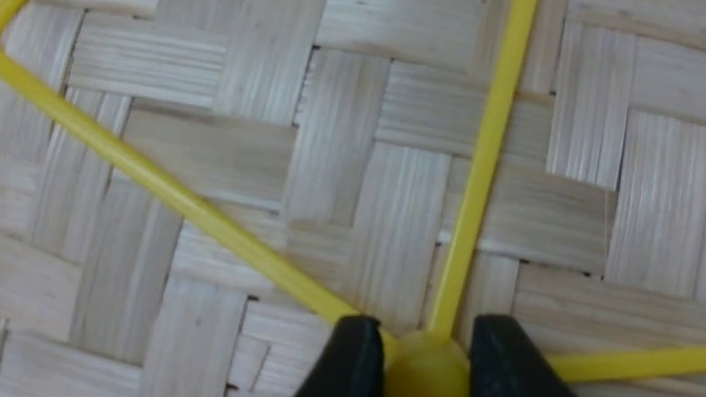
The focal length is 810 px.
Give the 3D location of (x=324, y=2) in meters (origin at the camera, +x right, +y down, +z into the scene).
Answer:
(-0.005, -0.032, 0.131)

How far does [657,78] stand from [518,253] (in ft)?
0.12

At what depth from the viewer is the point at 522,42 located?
0.13 meters

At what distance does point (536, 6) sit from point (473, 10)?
0.01 meters

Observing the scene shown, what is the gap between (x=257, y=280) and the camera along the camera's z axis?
0.13m

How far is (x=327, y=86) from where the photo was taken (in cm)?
12.9

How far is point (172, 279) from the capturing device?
0.13 metres

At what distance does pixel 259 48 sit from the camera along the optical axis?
5.18 inches

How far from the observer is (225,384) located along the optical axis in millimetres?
130

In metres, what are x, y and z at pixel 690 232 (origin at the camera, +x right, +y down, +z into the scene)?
(0.052, 0.005, 0.124)

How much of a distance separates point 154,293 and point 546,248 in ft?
0.20

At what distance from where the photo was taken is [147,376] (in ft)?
0.43

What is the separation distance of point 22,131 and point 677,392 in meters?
0.12

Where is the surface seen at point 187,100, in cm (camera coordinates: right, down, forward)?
(-2.7, -1.6, 13.3)

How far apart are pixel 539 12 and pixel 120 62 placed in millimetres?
70

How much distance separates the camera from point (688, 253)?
12.4 centimetres

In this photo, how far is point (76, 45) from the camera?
5.71 inches

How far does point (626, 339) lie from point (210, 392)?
0.214 feet
